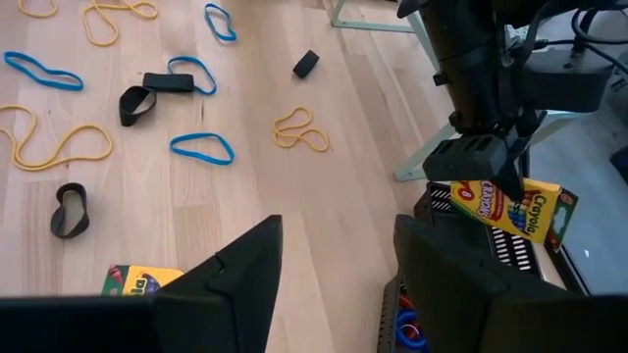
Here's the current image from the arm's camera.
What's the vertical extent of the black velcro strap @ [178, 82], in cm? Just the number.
1.8
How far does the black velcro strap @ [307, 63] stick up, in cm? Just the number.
1.7
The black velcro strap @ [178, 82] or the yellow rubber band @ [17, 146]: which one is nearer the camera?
yellow rubber band
